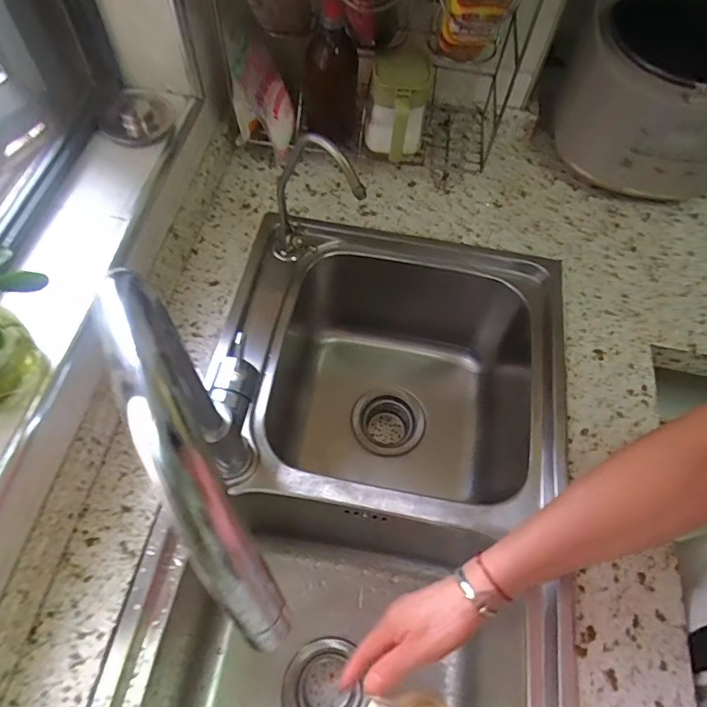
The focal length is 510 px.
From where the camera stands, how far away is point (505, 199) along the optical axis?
725 mm

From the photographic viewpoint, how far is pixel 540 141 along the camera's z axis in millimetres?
788

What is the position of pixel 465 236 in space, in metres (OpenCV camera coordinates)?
(0.150, -0.157, 0.684)

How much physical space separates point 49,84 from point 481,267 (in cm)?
54.9

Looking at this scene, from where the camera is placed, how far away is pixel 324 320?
776 millimetres

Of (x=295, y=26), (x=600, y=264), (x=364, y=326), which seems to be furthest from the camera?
(x=364, y=326)

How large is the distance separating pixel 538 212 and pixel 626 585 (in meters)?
0.478

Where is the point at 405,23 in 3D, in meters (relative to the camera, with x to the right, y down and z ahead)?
(0.068, -0.433, 0.669)

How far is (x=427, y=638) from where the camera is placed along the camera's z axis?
0.404 meters

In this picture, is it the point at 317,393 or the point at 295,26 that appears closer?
the point at 295,26

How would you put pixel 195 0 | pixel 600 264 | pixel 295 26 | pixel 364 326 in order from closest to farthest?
pixel 195 0 → pixel 295 26 → pixel 600 264 → pixel 364 326

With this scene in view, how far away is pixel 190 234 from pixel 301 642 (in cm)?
53.4

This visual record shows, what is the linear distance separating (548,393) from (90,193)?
1.804ft

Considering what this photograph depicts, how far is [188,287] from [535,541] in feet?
1.537

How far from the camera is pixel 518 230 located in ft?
2.287

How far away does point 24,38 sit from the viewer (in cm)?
53.2

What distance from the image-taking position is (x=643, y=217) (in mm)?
720

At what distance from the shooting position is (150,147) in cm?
58.4

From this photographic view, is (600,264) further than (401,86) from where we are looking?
Yes

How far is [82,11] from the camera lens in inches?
21.31

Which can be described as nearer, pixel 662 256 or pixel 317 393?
pixel 662 256

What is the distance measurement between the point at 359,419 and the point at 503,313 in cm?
26.9

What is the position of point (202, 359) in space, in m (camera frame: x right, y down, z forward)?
(-0.172, 0.007, 0.578)
